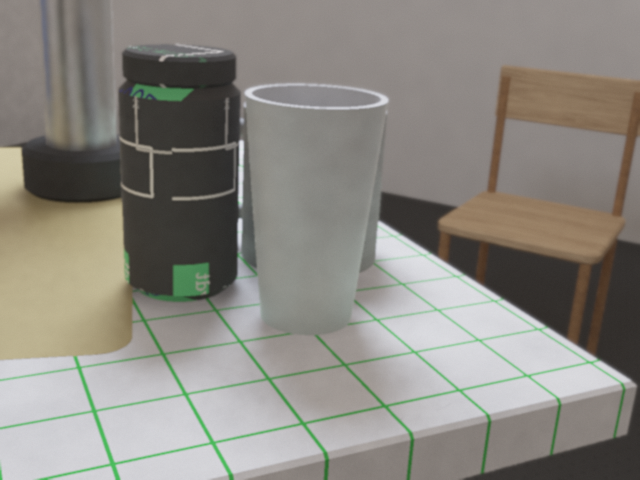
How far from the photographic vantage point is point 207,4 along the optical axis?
432.0 cm

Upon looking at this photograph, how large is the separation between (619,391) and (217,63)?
0.797 feet

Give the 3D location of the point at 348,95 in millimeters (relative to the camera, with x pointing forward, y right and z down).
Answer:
(398, 14, -73)

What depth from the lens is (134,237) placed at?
1.334 ft

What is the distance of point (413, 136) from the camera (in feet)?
12.846

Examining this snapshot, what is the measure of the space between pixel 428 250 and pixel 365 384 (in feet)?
9.729

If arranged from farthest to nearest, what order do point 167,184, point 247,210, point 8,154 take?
point 8,154, point 247,210, point 167,184

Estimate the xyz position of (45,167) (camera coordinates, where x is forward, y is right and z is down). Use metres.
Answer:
(0.557, -0.194, -0.051)

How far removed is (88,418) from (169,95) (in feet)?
0.510

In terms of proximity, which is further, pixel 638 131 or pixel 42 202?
pixel 638 131

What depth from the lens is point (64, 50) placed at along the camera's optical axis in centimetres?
54.5

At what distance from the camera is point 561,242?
2.047 m

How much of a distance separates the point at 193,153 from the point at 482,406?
181 mm

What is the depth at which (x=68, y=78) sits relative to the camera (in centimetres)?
55.2

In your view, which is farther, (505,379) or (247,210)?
(247,210)

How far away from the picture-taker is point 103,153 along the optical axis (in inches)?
22.31

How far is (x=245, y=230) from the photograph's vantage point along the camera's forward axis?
1.549 feet
